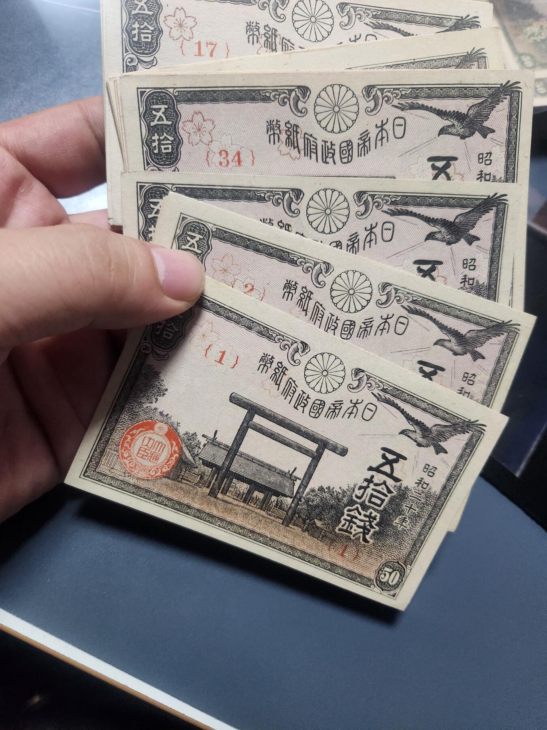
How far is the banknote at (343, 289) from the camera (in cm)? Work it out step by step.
Edge pixels: (156, 229), (517, 364)
Real size ≈ 10.7 cm
Size in the image = √((517 - 156)² + (364 - 229)²) = 385 px
Focal length ≈ 480 px
Distance from the camera = focal length × real size / size in the image = 480 × 10.7 / 385 = 13.3 cm
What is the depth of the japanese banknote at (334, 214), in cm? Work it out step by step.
Edge pixels: (120, 176), (525, 252)
Real size ≈ 11.2 cm
Size in the image = √((525 - 120)² + (252 - 176)²) = 412 px
Distance from the camera = focal length × real size / size in the image = 480 × 11.2 / 412 = 13.0 cm
